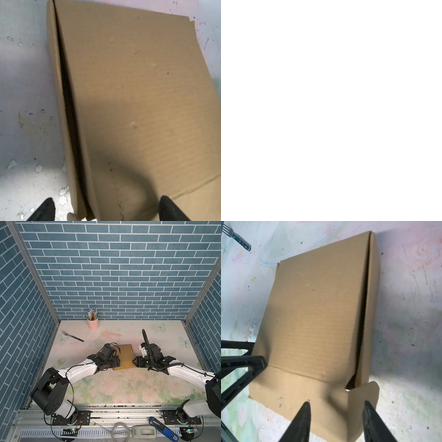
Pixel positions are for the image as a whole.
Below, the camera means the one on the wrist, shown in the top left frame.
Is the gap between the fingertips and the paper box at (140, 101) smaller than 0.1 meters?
yes
